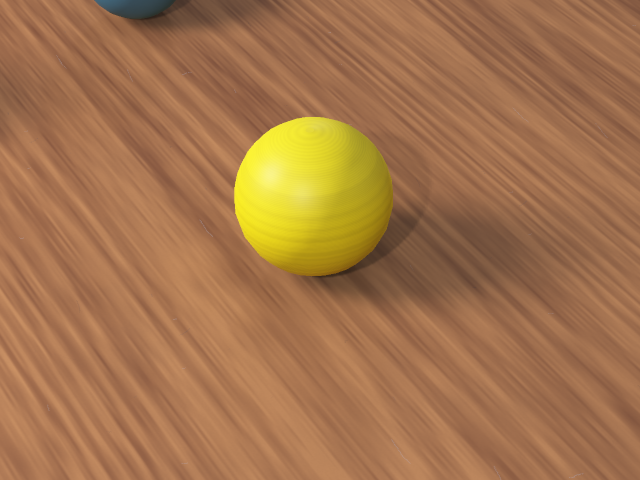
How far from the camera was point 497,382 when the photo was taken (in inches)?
28.24

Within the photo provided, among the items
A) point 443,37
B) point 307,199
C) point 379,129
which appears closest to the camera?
point 307,199

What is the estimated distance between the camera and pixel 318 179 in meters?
0.732

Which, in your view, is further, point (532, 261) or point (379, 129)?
point (379, 129)

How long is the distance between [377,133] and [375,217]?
0.403 feet

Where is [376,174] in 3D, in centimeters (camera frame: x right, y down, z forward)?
(2.3, -2.7, 74.6)

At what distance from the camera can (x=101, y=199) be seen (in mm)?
828

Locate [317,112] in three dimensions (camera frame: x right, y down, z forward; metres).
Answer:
(-0.001, -0.061, 0.878)

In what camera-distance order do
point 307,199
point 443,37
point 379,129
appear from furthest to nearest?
point 443,37 → point 379,129 → point 307,199

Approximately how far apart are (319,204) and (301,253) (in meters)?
0.023

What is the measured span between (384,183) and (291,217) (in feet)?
0.142

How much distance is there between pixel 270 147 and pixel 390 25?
216mm

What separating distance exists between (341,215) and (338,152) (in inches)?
1.02

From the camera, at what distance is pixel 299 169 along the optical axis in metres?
0.734

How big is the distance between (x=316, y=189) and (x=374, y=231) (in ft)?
0.110

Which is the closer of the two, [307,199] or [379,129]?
[307,199]

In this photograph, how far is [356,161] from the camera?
740 mm

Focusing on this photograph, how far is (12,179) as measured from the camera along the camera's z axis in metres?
0.844

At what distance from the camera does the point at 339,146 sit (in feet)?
2.430

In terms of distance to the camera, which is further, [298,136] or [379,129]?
[379,129]

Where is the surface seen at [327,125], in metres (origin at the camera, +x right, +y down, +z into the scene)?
(0.003, -0.047, 0.749)

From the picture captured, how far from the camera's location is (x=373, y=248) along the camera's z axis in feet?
2.501

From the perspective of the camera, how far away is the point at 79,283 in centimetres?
78.0
